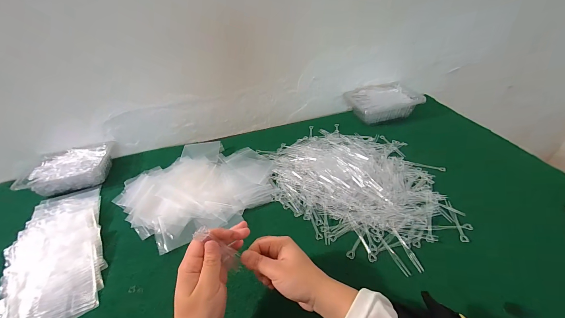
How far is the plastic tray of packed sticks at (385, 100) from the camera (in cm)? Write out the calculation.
Endpoints: (352, 109), (423, 95)
Real size ≈ 20.4 cm
Apparent size = √((423 - 352)² + (109 - 95)²) = 72 px
Focal length ≈ 250 px
Depth = focal length · real size / apparent size = 250 · 20.4 / 72 = 70.8 cm
